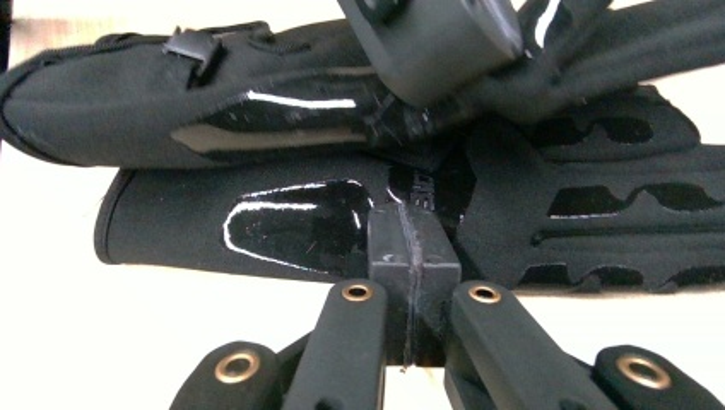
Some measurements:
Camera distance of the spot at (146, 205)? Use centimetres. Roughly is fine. 12 cm.
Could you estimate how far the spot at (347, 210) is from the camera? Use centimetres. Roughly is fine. The depth is 11 cm.
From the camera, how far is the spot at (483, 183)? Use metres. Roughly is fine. The depth is 0.11 m.
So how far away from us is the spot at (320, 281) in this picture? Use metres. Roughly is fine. I'd say 0.11 m.
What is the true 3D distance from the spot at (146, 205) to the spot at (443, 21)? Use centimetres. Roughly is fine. ~11 cm
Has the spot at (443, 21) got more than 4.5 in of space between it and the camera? no
